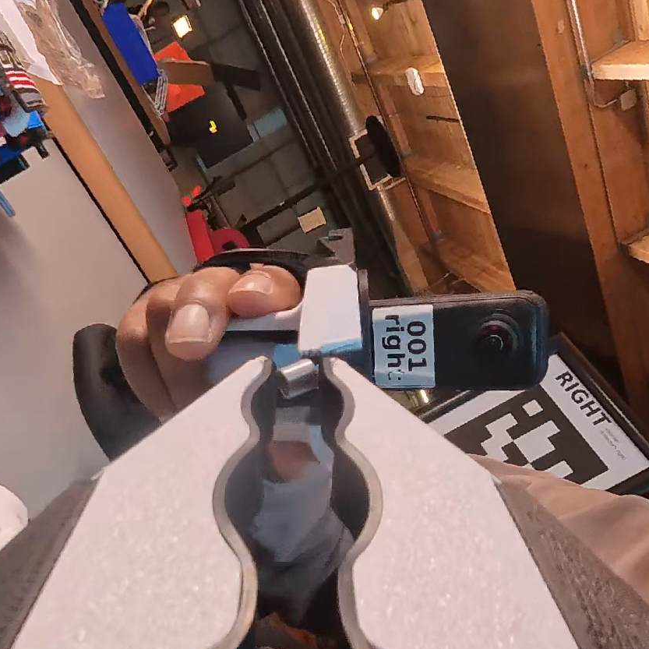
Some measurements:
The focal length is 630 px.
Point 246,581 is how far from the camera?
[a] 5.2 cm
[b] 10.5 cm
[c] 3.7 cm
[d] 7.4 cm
[d]

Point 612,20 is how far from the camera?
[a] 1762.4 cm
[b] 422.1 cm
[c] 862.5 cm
[b]

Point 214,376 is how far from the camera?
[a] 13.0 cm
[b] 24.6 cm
[b]

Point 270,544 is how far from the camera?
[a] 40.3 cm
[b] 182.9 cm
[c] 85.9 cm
[a]

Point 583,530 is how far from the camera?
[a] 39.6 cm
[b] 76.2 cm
[a]

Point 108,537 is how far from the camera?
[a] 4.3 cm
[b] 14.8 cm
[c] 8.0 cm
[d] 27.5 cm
[c]

